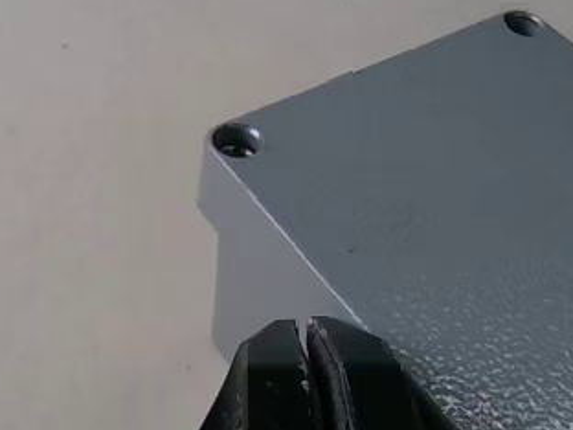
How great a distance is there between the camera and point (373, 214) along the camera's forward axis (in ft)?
0.36

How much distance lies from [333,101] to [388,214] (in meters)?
0.02

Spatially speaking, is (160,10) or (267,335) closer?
(267,335)

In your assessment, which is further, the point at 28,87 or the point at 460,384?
the point at 28,87

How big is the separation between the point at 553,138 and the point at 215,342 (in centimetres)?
7.0

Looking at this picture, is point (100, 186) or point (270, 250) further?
point (100, 186)

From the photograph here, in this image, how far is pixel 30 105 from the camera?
188mm

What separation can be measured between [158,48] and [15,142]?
0.05 metres

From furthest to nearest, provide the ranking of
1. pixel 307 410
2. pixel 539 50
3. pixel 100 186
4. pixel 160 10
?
pixel 160 10 > pixel 100 186 > pixel 539 50 > pixel 307 410

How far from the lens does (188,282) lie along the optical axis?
0.16 meters

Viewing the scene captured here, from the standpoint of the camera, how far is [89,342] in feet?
0.48

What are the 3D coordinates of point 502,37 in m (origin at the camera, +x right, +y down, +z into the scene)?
(0.039, -0.032, 0.138)

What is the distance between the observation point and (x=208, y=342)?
0.15 meters

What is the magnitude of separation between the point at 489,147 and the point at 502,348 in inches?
1.45

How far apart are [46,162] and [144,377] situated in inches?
2.52

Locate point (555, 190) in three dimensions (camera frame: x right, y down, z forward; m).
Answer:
(0.042, -0.004, 0.117)

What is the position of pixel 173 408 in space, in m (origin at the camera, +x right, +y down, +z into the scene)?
(-0.022, 0.039, 0.140)

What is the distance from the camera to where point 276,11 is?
0.23 m

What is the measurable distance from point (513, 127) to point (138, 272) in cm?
8.3

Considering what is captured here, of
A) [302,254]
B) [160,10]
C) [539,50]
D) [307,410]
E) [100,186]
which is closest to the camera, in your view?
[307,410]

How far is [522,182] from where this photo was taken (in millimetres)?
117

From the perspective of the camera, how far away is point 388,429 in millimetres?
71

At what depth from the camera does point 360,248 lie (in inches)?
4.13
